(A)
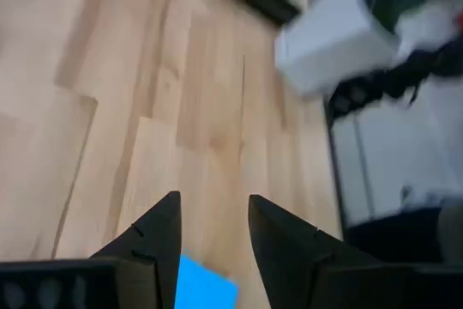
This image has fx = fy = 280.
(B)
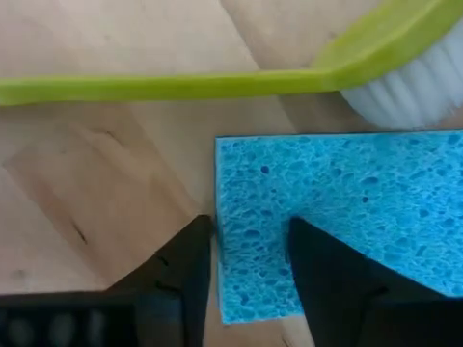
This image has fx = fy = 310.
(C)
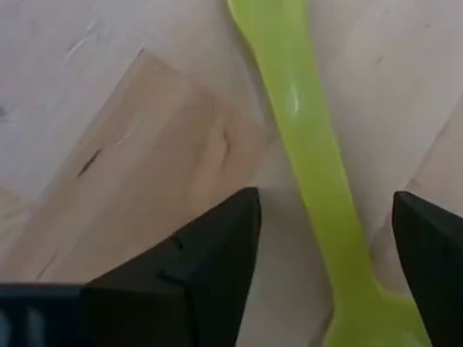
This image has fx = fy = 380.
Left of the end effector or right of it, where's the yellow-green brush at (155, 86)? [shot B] left
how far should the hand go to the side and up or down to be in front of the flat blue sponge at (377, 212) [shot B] right 4.2 centimetres, up 0.7 centimetres
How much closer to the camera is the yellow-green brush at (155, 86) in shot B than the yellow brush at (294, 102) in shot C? 2.2 centimetres
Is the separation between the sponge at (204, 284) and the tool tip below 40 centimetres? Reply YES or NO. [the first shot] YES
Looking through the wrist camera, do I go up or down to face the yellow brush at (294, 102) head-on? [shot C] up
